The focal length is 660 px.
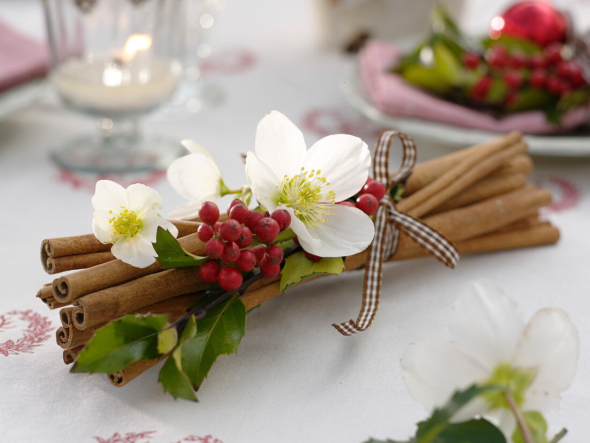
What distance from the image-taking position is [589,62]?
79 cm

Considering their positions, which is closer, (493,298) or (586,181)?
(493,298)

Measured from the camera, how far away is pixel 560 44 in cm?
92

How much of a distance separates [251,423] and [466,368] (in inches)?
5.1

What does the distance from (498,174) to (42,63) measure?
58 centimetres

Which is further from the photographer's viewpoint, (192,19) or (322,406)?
(192,19)

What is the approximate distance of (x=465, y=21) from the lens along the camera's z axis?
1.13 m

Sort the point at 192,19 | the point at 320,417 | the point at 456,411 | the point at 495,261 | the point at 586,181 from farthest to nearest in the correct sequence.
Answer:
the point at 192,19
the point at 586,181
the point at 495,261
the point at 320,417
the point at 456,411

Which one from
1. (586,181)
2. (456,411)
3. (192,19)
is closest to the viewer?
(456,411)

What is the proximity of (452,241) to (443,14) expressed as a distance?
1.54ft

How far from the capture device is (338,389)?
41 centimetres

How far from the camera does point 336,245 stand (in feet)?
1.38

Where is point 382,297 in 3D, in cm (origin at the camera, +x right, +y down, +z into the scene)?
(7, 6, 51)

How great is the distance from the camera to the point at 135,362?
0.38 metres

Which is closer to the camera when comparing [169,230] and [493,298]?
[493,298]

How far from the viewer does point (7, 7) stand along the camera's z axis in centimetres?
127

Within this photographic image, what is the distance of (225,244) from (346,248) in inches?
3.2

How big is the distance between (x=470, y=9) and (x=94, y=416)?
114cm

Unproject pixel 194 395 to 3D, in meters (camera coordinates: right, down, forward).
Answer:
(-0.05, 0.09, 0.35)

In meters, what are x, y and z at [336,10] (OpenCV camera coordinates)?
(0.07, -0.34, 1.08)

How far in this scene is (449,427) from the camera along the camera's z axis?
0.32m

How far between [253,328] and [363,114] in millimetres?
479

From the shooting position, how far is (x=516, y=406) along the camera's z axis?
0.31 m
